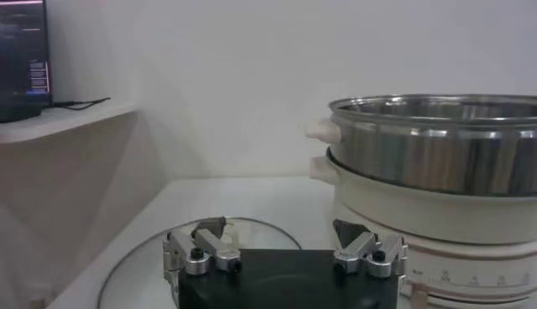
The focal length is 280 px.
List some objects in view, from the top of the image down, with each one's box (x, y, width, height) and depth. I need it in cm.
- black monitor: [0, 0, 52, 105], 64.1 cm
- white electric cooker: [307, 95, 230, 214], 26.7 cm
- black cable: [54, 97, 57, 14], 67.9 cm
- clear glass lid: [97, 217, 204, 92], 39.6 cm

